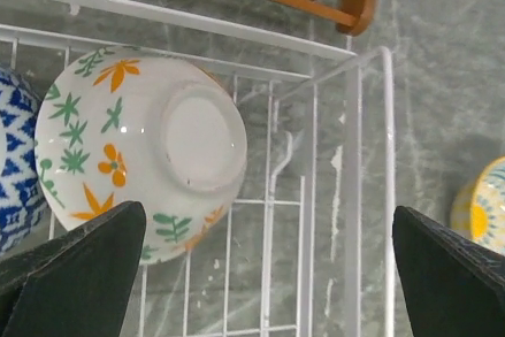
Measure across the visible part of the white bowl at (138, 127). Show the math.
Actual size ≈ 10.3 cm
Edges: (42, 108), (236, 192)
Apparent size = √((236 − 42)² + (192 − 108)²) = 211 px
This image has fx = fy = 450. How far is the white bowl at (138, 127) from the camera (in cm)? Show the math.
Distance = focal length × actual size / apparent size = 450 × 10.3 / 211 = 22.0 cm
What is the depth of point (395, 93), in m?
0.425
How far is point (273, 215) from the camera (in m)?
0.355
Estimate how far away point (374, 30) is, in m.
0.422
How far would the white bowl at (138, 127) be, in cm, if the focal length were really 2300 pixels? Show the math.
Distance = focal length × actual size / apparent size = 2300 × 10.3 / 211 = 112.3 cm
